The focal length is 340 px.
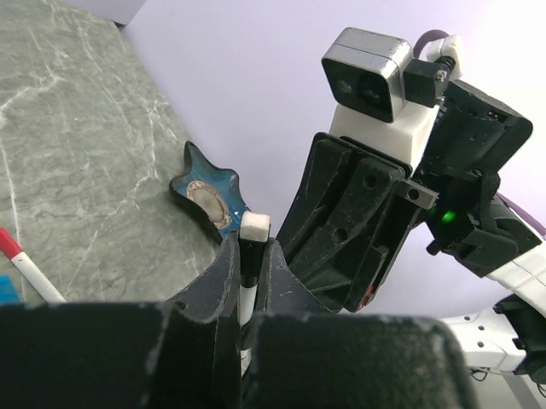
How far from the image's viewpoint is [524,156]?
589 mm

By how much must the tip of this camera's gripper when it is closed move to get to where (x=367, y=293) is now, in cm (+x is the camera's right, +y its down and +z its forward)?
(6.6, 3.7, 6.1)

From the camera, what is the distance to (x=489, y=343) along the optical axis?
401mm

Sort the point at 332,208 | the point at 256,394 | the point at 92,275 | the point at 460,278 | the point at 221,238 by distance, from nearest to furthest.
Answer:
the point at 256,394
the point at 332,208
the point at 92,275
the point at 221,238
the point at 460,278

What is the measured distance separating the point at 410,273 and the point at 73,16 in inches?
32.20

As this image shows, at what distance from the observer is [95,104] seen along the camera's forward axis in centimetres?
52.4

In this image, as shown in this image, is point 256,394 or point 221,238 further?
point 221,238

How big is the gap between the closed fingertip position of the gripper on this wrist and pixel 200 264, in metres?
0.389

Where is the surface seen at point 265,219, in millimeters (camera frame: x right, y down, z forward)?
(-2, 5, 134)

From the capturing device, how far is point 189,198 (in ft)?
1.721

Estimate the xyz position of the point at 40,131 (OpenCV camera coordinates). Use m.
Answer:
(-0.289, -0.094, 0.413)

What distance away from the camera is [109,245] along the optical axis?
40.4cm

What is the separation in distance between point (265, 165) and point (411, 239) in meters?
0.340

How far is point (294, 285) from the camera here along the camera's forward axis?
92 millimetres

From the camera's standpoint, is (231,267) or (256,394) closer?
(256,394)

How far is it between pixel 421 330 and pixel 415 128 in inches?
6.60

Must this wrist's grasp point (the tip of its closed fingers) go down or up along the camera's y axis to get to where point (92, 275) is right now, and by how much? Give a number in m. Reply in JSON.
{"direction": "down", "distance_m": 0.058}

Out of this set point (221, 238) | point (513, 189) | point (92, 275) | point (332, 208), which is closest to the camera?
point (332, 208)

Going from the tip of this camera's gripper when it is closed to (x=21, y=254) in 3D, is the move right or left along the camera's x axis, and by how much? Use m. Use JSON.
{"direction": "left", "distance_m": 0.227}

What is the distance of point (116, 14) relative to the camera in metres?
0.722

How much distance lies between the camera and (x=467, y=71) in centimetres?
58.3

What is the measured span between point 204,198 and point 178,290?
0.674ft

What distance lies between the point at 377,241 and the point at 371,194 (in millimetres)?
39

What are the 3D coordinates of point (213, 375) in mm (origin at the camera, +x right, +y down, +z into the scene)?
(-10, 30, 60)

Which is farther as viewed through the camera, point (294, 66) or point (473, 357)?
point (294, 66)

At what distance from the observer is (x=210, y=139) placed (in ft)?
2.494

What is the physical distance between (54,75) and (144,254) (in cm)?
30.3
